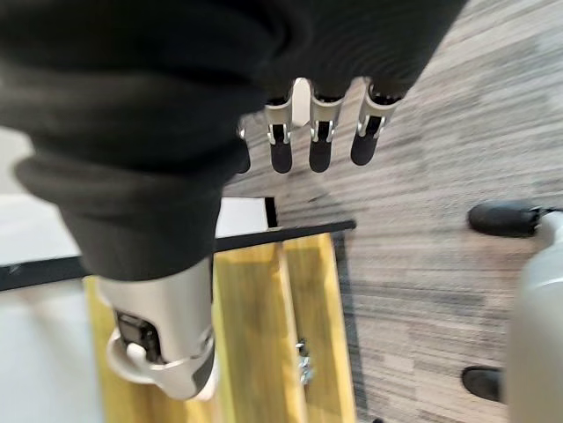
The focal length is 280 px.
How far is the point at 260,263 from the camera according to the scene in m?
0.519

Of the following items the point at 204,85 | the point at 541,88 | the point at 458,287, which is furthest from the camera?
the point at 458,287

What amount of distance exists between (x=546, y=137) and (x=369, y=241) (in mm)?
362

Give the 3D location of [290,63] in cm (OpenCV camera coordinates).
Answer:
(0.5, -3.5, 6.1)

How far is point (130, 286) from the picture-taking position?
59 mm

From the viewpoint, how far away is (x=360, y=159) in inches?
7.60

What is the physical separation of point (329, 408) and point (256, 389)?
23.8cm

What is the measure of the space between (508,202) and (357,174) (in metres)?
0.290

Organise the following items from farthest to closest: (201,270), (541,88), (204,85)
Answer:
1. (541,88)
2. (201,270)
3. (204,85)

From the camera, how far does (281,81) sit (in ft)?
0.222

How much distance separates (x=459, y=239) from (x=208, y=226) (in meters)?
0.628

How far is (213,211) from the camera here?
6.6cm

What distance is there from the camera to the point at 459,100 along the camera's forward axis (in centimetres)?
53.6

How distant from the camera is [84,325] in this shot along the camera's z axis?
1.517ft

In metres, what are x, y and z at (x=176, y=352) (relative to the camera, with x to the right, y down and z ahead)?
(-0.025, 0.035, 0.076)

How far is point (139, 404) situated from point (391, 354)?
1.789 ft

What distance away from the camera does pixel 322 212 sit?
0.746 m

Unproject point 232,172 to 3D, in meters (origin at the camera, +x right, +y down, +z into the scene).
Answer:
(-0.008, -0.012, 0.066)

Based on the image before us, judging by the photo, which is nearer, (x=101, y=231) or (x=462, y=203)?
(x=101, y=231)

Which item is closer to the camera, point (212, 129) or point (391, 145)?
point (212, 129)

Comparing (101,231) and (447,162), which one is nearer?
(101,231)

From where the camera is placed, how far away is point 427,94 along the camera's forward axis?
1.871 feet

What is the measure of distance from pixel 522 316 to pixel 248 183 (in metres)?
0.808
